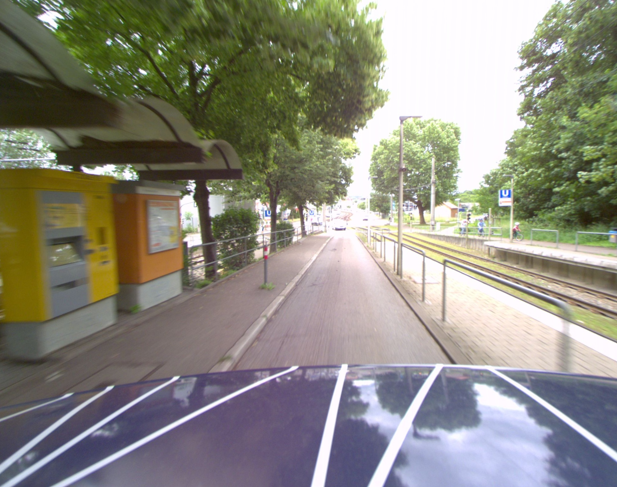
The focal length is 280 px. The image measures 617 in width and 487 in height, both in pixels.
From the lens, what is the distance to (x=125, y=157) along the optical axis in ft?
12.6

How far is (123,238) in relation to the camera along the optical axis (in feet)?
14.7

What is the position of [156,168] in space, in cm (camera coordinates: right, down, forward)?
(-193, -98, 389)

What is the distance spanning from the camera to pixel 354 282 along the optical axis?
8162 mm

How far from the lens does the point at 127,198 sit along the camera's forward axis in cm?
440

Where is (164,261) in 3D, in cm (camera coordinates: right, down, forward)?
(-240, 30, 524)

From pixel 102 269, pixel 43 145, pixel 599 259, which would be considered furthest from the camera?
pixel 599 259

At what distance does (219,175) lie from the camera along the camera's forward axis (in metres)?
5.30

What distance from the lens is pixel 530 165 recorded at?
59.5ft

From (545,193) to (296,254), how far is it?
21114mm

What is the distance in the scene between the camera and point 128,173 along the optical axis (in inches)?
157

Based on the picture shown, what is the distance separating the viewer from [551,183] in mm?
17214

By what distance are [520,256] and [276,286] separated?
1342 cm

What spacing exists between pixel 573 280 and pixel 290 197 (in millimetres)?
17502

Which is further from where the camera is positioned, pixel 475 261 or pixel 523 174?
pixel 523 174

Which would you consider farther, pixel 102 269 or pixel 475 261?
pixel 475 261

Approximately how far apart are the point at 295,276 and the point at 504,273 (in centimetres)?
1139

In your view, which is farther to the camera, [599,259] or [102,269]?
[599,259]

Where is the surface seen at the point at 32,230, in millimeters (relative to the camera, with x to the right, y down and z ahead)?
(-2702, -146, 3199)

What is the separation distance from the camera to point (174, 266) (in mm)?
5504

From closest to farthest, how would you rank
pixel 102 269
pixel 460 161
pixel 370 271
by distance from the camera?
pixel 102 269 < pixel 370 271 < pixel 460 161

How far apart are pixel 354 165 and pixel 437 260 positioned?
428 inches

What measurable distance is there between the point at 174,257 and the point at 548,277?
612 inches
